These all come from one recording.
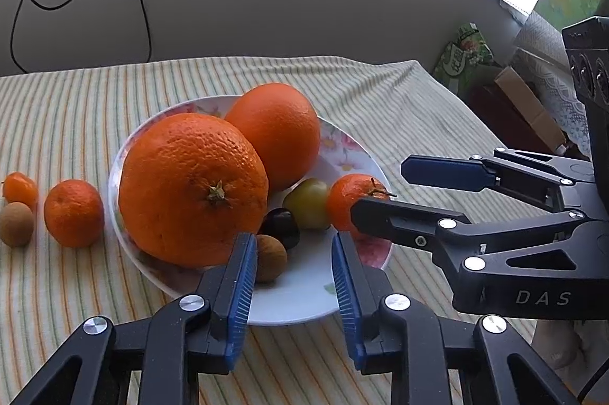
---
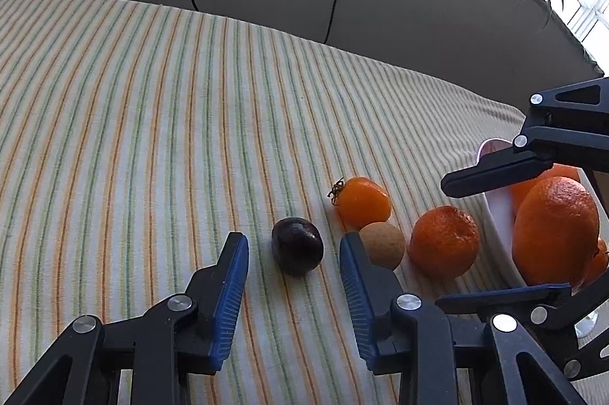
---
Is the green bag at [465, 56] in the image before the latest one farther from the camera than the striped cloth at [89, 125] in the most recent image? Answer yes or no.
Yes.
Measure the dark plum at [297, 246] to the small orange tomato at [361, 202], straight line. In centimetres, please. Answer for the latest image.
4.3cm.
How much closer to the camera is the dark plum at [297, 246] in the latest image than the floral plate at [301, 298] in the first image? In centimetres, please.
2.6cm.
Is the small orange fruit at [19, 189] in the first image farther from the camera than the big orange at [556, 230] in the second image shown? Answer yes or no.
Yes.
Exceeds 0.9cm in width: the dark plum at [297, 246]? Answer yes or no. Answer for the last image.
Yes.
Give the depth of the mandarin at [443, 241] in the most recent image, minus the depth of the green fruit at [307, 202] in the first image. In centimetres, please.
-4.9cm.
